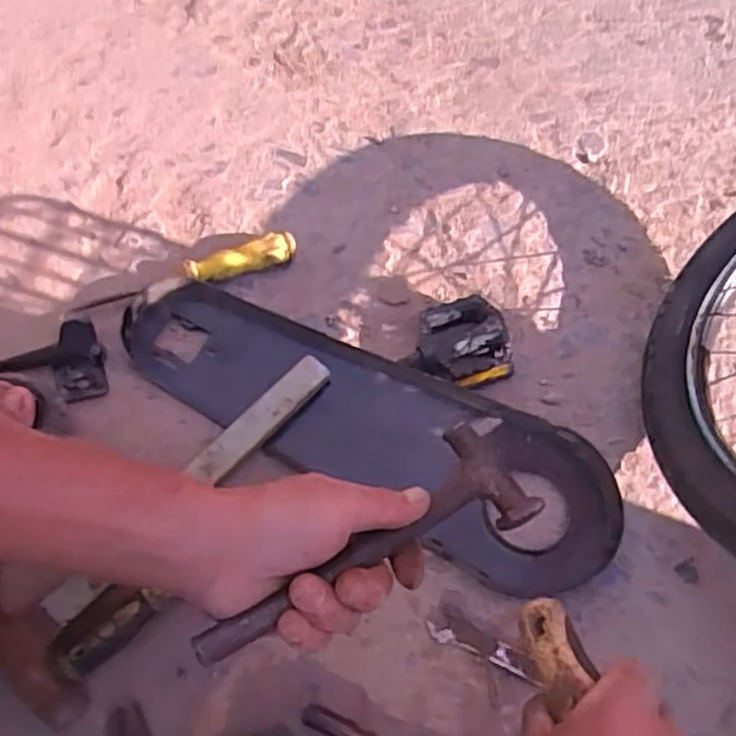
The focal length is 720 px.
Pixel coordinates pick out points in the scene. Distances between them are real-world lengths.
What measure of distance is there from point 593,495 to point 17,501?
440 millimetres

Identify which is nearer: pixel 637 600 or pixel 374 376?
pixel 637 600

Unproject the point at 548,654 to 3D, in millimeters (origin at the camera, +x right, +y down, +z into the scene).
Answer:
(94, 148, 370)

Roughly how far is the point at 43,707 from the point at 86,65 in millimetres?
628

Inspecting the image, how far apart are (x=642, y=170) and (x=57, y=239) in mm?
597

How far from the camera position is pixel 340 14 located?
0.846 meters

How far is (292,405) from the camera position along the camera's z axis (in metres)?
0.613

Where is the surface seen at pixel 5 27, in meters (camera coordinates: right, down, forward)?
(-0.384, -0.360, 0.777)

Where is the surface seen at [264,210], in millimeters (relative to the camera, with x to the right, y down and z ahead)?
(-103, -157, 723)

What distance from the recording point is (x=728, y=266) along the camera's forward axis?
0.629 meters

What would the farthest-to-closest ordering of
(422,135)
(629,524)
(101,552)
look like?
(422,135), (629,524), (101,552)

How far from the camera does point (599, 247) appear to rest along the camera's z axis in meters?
0.719

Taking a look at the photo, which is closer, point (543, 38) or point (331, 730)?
point (331, 730)

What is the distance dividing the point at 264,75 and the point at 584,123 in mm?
355

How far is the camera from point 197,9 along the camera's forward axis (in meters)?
0.833

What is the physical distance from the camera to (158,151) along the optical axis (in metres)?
0.741

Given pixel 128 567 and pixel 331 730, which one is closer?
pixel 128 567

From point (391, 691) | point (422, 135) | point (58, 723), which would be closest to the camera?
point (58, 723)

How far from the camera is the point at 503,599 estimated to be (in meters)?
0.563

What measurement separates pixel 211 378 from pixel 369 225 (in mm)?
221

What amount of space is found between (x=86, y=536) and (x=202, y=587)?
2.48 inches

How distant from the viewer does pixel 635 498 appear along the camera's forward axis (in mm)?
609

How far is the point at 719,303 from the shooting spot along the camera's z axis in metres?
0.634
